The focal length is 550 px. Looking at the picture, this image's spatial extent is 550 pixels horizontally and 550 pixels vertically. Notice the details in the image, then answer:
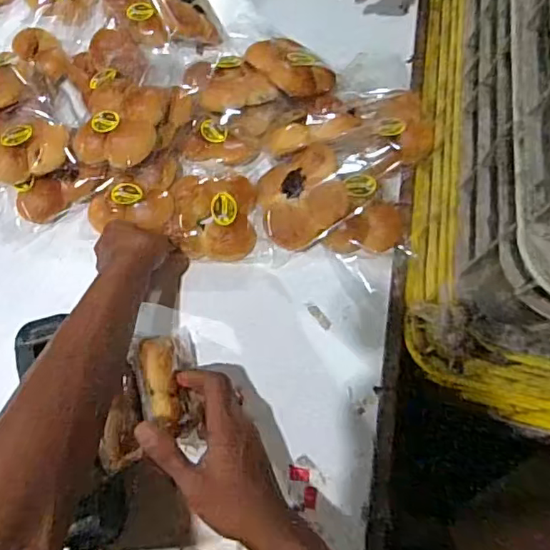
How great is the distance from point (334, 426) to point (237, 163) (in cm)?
31.9

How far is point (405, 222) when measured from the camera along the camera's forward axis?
2.330 ft

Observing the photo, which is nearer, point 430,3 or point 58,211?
point 58,211

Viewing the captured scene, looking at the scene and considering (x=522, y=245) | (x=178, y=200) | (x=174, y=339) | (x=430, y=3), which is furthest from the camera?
(x=430, y=3)

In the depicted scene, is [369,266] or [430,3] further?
[430,3]

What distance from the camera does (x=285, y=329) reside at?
676 mm

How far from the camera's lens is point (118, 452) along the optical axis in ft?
1.685

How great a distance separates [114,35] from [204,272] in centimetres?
36.5

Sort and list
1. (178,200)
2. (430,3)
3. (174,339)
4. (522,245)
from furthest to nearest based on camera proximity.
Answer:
(430,3), (178,200), (174,339), (522,245)

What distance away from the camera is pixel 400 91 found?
77.2 cm

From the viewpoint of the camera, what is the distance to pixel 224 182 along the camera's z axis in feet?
2.212

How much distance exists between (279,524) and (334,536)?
157 millimetres

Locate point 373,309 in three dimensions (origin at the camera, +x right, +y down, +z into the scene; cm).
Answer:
(10.7, 3.3, 68.8)

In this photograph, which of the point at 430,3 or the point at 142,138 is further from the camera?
the point at 430,3

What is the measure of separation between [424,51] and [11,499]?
0.770m

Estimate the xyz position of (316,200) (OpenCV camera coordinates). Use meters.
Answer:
(0.045, -0.089, 0.645)

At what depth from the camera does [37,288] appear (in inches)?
25.19

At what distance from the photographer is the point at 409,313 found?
2.257ft

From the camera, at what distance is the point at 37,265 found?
64.2 centimetres

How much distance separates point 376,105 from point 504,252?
344mm

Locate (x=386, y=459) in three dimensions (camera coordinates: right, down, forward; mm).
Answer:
(105, 179, 641)

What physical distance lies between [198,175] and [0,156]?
0.813 ft

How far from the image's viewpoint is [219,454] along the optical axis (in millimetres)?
499
